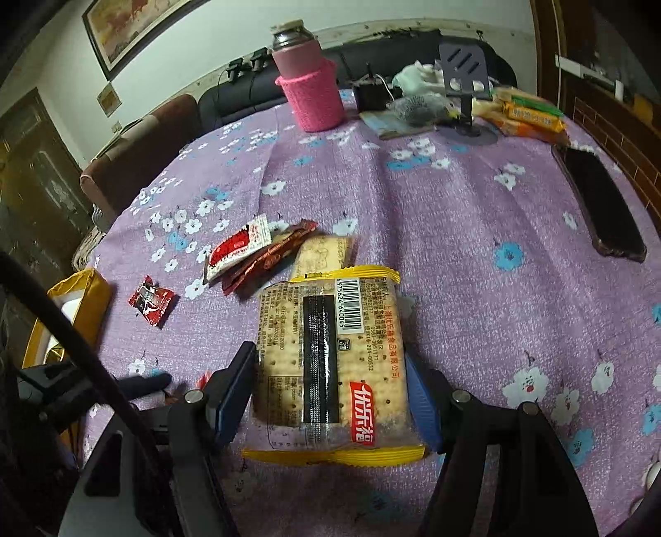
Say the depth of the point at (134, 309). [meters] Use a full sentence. The camera is separated from the point at (134, 309) by 0.215 m.
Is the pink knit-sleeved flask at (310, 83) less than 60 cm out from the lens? yep
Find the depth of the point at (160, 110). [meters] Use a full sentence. Seen from the camera, the point at (160, 110) lies at a depth of 1.061 m.
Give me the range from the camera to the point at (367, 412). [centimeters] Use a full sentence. The camera sees the point at (367, 412) at a depth of 8.9 cm.
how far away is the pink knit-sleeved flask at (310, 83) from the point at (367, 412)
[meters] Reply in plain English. Straight-line distance, the point at (367, 412) to the pink knit-sleeved flask at (310, 83): 0.362 m.
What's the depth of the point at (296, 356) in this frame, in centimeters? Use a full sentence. Measured from the camera, the point at (296, 356) is 10.5 cm away.
